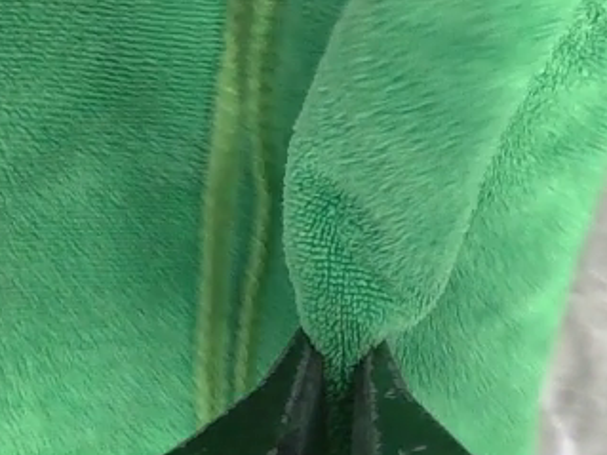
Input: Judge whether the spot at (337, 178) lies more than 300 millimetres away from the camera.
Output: No
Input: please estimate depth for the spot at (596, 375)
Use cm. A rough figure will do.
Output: 21 centimetres
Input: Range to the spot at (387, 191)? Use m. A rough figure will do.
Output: 0.13 metres
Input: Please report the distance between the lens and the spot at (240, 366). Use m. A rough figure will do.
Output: 0.16 metres
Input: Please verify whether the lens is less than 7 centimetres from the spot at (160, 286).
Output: No
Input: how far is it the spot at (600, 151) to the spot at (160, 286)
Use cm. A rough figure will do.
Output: 10 centimetres
